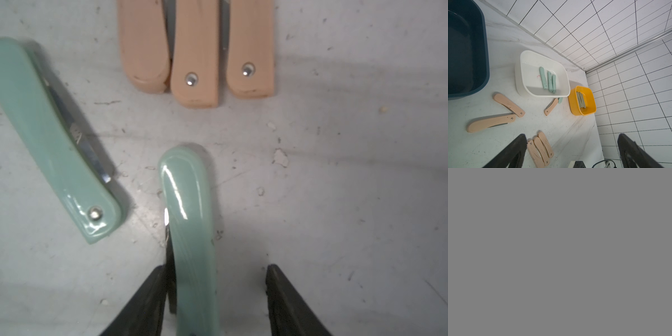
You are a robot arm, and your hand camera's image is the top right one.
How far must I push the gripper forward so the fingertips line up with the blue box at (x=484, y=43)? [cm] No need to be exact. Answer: 18
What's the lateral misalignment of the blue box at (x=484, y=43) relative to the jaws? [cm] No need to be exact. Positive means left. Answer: 21
